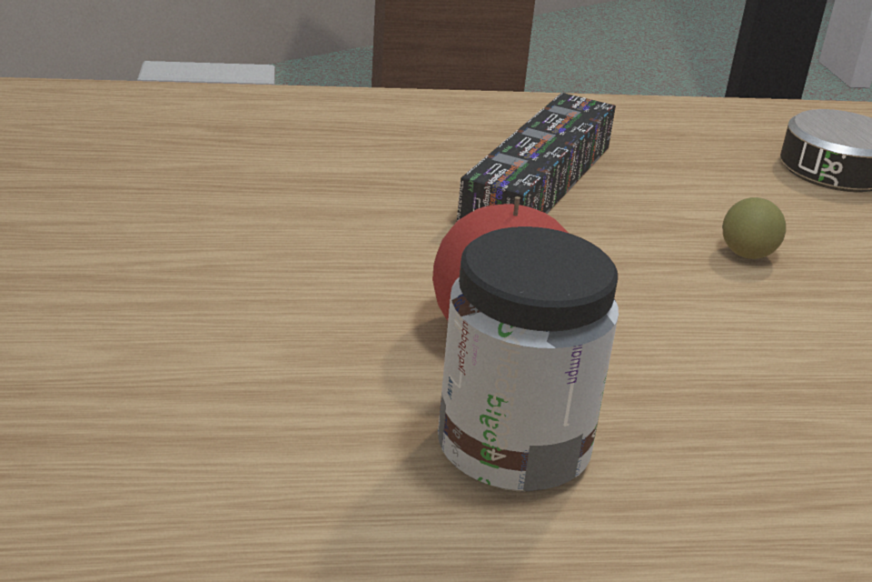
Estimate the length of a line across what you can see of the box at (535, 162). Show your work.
Physical size ≈ 5.5 cm
Endpoints: (512, 135), (563, 195)
Size in the image = sqrt((563 - 512)^2 + (195 - 135)^2) = 79 px
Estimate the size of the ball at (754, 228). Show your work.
Physical size ≈ 3.9 cm
Endpoints: (722, 228), (786, 228)
Size in the image = 786 - 722 = 64 px
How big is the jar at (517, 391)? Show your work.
Physical size ≈ 11.9 cm
Endpoints: (500, 487), (548, 228)
Size in the image = sqrt((548 - 500)^2 + (487 - 228)^2) = 263 px
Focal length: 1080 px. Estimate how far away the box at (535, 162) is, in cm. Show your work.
Distance = focal length * physical size / size in the image = 1080 * 5.5 / 79 = 75.2 cm
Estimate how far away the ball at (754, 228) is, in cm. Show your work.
Distance = focal length * physical size / size in the image = 1080 * 3.9 / 64 = 65.8 cm
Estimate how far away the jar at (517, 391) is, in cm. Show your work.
Distance = focal length * physical size / size in the image = 1080 * 11.9 / 263 = 48.9 cm
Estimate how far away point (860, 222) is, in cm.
76.3
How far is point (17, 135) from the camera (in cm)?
78.5
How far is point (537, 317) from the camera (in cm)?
44.2
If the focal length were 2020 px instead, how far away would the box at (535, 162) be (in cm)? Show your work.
Distance = focal length * physical size / size in the image = 2020 * 5.5 / 79 = 140.6 cm
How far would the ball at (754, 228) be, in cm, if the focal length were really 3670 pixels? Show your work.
Distance = focal length * physical size / size in the image = 3670 * 3.9 / 64 = 223.6 cm
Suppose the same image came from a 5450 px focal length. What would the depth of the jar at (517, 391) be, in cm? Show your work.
Distance = focal length * physical size / size in the image = 5450 * 11.9 / 263 = 246.6 cm
